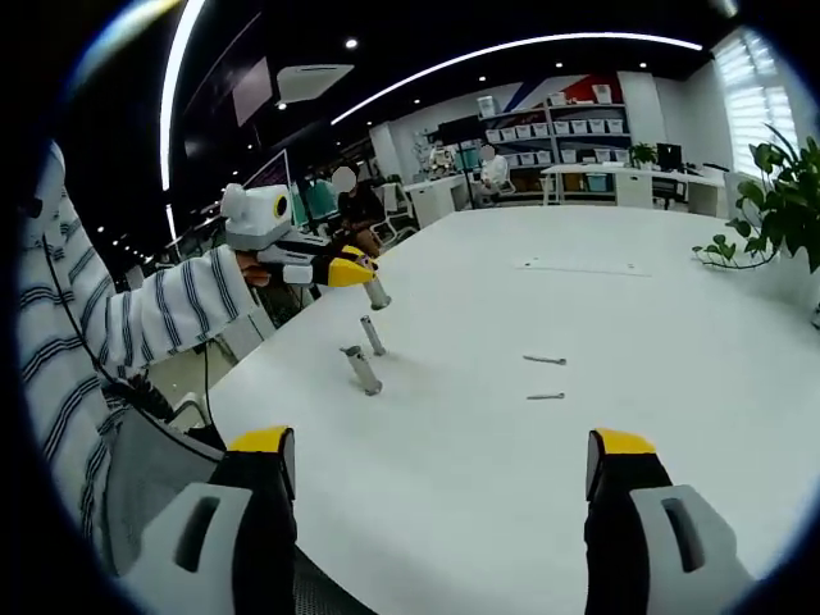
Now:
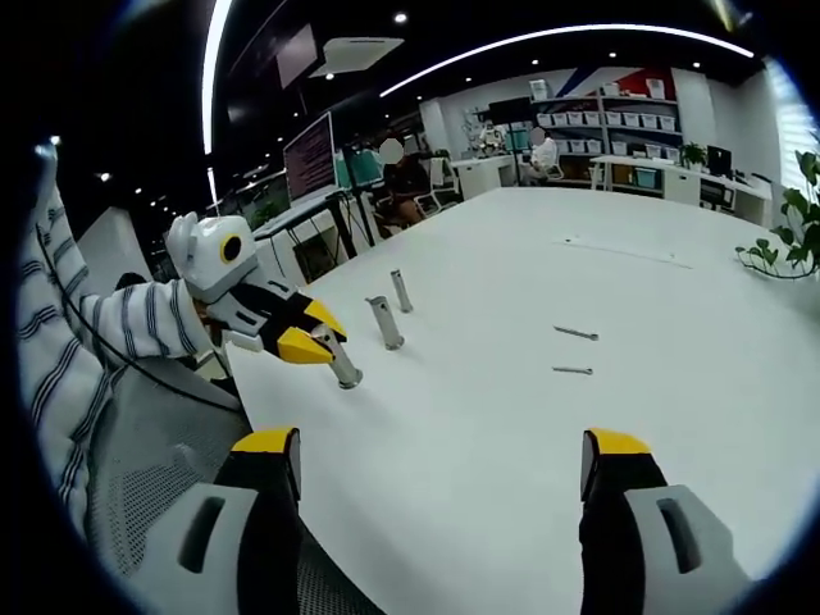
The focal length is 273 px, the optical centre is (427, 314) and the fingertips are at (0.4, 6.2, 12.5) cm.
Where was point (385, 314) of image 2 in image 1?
[361, 363]
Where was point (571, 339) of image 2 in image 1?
[541, 366]
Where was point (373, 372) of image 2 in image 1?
[354, 419]
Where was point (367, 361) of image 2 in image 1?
[347, 409]
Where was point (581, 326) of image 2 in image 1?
[549, 352]
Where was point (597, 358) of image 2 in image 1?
[568, 379]
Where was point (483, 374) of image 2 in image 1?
[462, 411]
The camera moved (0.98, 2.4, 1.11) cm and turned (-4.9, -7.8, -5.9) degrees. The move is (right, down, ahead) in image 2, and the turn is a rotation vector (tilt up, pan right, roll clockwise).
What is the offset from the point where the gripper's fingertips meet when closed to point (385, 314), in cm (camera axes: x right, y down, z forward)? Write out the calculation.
In image 1: (361, 363)
Lens distortion: too large to triangulate
Depth: about 30.3 cm
Right of the camera = (x - centre x) * depth / focal length = (385 - 427) * 30.3 / 273 = -4.7 cm
Down from the camera = (y - centre y) * depth / focal length = (314 - 314) * 30.3 / 273 = 0.0 cm
Offset = (right, down, depth) - fingertips = (-4.7, 0.0, 30.3) - (0.4, 6.2, 12.5) = (-5.1, -6.2, 17.8) cm
Would the fingertips close on that exact spot? no
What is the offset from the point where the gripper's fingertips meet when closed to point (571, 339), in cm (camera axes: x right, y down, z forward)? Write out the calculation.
In image 1: (541, 366)
Lens distortion: too large to triangulate
Depth: about 26.4 cm
Right of the camera: about 15.5 cm
Down from the camera: about 2.7 cm
Offset = (right, down, depth) - fingertips = (15.5, 2.7, 26.4) - (0.4, 6.2, 12.5) = (15.1, -3.5, 13.9) cm
Would the fingertips close on that exact spot? no
